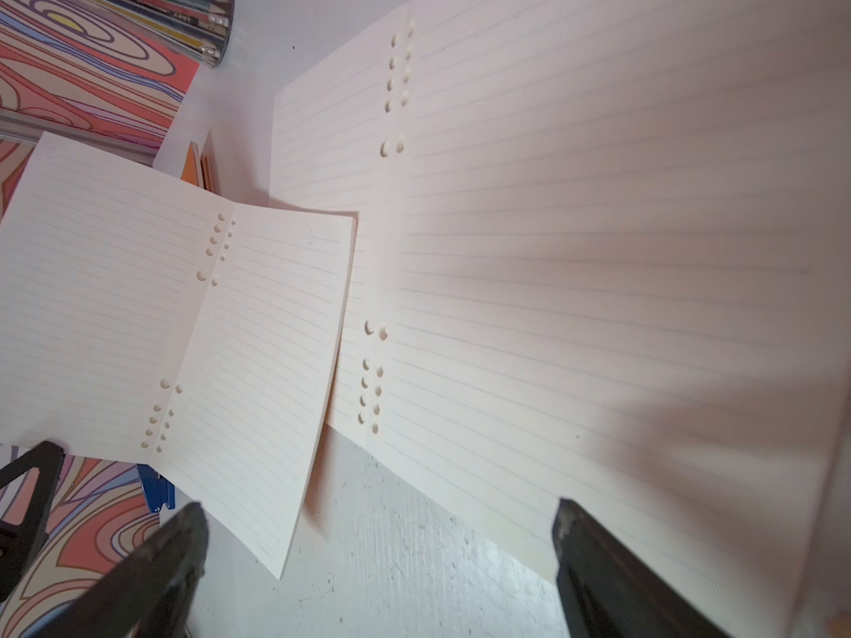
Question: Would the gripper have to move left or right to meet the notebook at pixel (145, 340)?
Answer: Left

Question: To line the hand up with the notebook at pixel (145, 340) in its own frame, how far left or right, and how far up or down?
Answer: Left: 199 mm, down: 58 mm

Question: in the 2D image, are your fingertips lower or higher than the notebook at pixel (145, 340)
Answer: Lower

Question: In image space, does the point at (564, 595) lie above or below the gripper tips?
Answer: Below

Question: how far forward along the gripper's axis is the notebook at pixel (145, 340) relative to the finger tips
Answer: 192 mm

